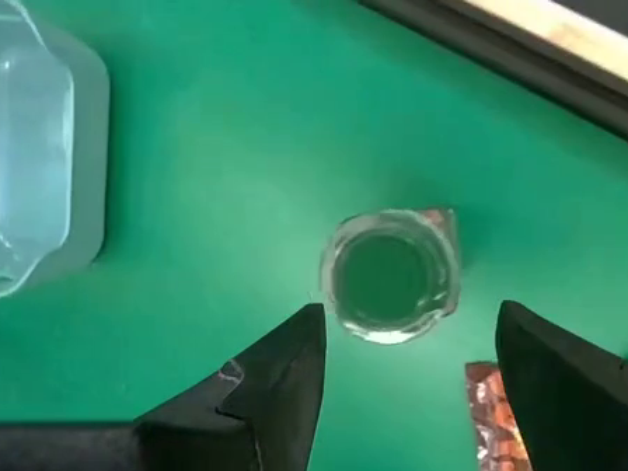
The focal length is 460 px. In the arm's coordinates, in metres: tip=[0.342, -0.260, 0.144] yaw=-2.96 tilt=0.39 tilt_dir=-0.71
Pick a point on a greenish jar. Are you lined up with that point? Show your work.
Greenish jar: at (390, 275)
Spot straight below the gripper: (440, 301)
Error right in the image ≈ -0.016 m
Error up in the image ≈ 0.008 m
Image right, in the arm's axes = (cos(yaw), sin(yaw)) = (cos(-2.96), sin(-2.96)) = (-0.984, -0.181)
Image up, in the arm's axes = (-sin(yaw), cos(yaw)) = (0.181, -0.984)
Move = error right × image right + error up × image up = -0.016 × (-0.984, -0.181) + 0.008 × (0.181, -0.984) = (0.017, -0.005) m
New position = tip + move = (0.342, -0.260) + (0.017, -0.005) = (0.359, -0.265) m
Length of the move = √(0.017² + (-0.005)²) = 0.018 m
Lined up (within 0.02 m)? 0.018 < 0.02, so yes
